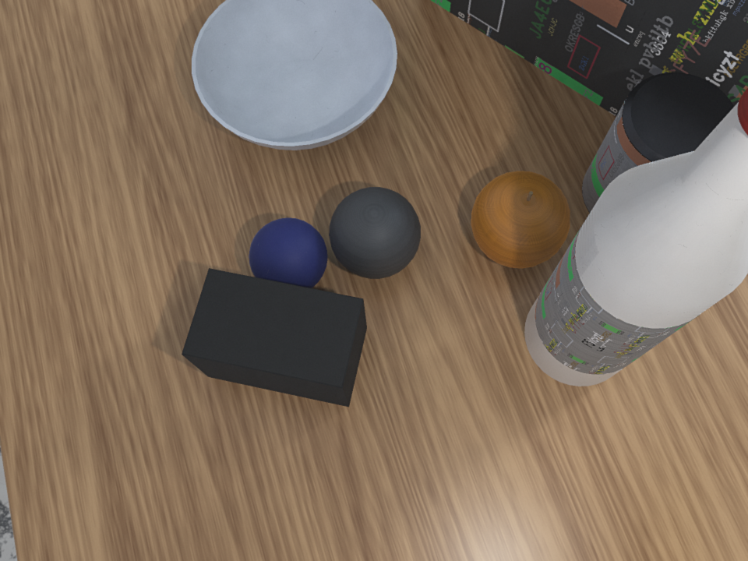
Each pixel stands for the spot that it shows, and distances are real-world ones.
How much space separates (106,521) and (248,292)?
0.187 m

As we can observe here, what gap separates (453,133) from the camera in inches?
22.32

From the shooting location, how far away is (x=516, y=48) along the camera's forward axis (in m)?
0.586

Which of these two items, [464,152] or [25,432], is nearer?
[25,432]

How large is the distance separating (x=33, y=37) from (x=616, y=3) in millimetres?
488

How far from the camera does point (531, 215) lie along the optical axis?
1.543 ft

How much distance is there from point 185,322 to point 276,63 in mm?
235

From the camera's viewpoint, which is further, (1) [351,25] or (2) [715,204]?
(1) [351,25]

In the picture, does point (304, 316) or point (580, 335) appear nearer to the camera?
point (580, 335)

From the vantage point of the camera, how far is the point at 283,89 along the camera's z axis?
0.581 metres

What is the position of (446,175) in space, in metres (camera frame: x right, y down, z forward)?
(0.058, -0.084, 0.554)

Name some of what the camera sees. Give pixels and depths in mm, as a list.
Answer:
- bowl (294, 68): 588 mm

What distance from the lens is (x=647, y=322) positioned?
346 mm

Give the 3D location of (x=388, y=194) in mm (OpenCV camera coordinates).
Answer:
(10, -60, 483)

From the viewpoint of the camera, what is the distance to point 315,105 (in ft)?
1.886

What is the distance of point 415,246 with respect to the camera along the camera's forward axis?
0.489m

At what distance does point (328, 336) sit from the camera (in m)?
0.438

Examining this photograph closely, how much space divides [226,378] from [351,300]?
0.375 feet
